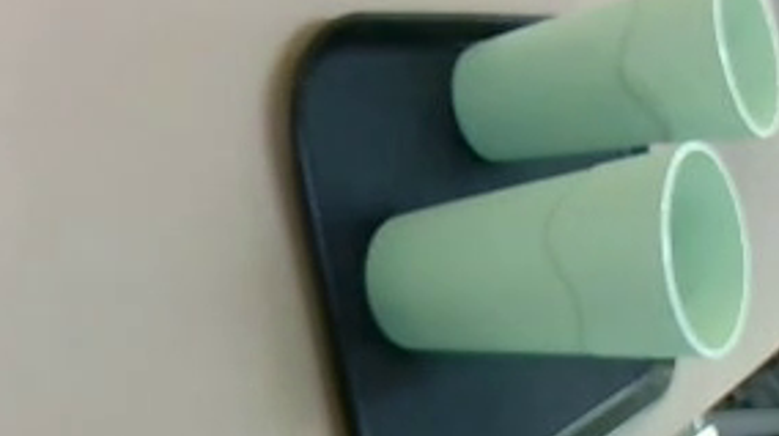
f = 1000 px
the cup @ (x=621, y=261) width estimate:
70 mm
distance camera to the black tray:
513 mm
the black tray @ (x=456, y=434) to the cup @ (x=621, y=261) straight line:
175 mm
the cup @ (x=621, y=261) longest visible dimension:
172 mm
